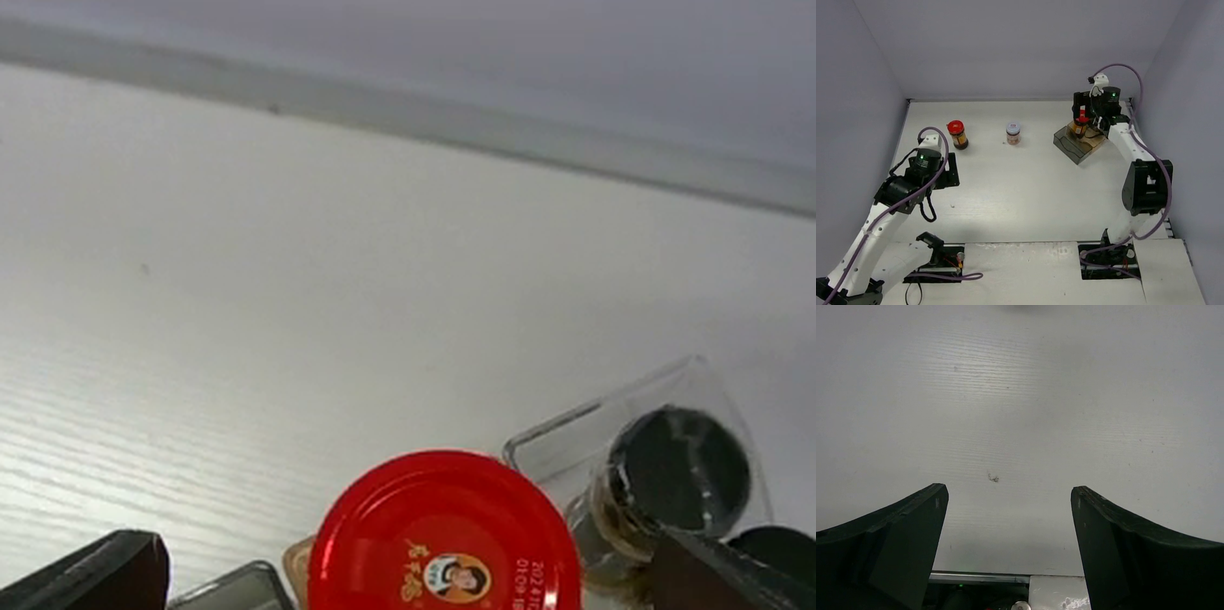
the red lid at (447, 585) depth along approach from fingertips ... 1 inch
